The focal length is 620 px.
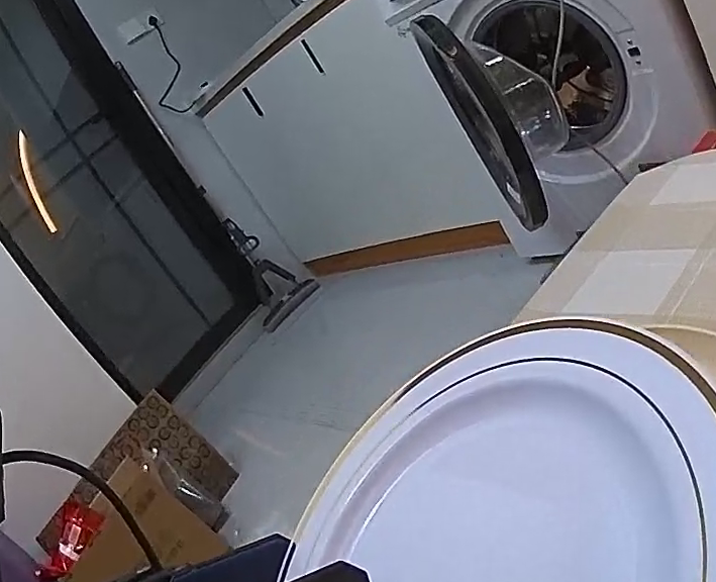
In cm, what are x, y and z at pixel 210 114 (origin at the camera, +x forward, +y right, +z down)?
(228.3, -59.4, -68.5)

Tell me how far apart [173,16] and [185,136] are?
1.717 feet

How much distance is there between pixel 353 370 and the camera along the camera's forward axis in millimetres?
1678

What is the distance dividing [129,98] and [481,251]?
4.873ft

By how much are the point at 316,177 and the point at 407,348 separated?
807 millimetres

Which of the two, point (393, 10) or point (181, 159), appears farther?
point (181, 159)

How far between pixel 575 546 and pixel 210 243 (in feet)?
7.80

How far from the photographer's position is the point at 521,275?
152.7 cm

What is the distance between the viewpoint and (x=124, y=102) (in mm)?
2214

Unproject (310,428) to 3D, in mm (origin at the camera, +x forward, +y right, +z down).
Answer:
(1559, -126, 341)

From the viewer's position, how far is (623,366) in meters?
0.16

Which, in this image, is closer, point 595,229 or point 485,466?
point 485,466

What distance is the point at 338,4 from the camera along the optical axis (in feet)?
5.01

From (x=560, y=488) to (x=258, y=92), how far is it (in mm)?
2030

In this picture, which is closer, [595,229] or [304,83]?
[595,229]

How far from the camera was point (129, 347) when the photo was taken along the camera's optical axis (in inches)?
88.83

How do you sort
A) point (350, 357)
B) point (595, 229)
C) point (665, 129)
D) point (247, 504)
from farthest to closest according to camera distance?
point (350, 357) → point (247, 504) → point (665, 129) → point (595, 229)

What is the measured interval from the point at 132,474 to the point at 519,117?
101.8cm

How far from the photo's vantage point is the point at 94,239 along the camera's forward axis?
2.20m

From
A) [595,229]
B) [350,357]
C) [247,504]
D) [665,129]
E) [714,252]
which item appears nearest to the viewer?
[714,252]

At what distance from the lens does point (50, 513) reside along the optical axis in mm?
1379

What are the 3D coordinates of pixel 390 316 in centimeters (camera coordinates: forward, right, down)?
(181.5, 9.5, 7.6)

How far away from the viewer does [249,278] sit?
2.49 metres
